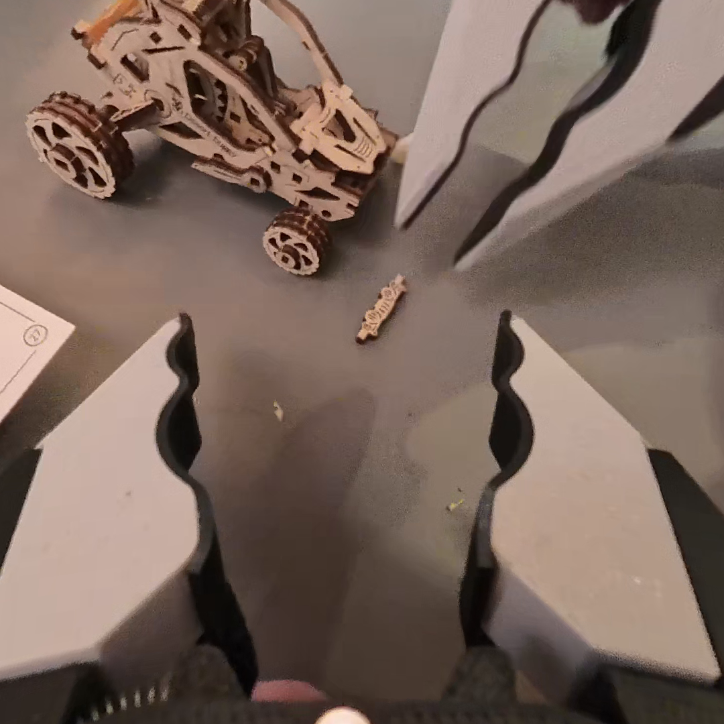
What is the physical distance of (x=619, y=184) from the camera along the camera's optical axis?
261mm

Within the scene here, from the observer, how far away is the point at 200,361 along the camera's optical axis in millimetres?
173

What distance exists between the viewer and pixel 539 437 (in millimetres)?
91

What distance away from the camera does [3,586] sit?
0.065m

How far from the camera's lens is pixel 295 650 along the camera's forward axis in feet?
0.469

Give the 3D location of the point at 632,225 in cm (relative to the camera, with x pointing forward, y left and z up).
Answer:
(25.0, -12.2, 6.2)

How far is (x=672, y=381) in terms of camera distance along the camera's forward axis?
0.215 metres

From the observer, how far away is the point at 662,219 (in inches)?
10.13

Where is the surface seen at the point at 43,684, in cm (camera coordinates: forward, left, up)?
(5.6, 3.4, -3.5)

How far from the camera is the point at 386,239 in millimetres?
213

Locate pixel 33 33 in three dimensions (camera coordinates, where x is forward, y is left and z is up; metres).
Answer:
(0.217, 0.134, 0.133)

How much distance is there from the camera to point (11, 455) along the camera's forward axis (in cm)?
14.7
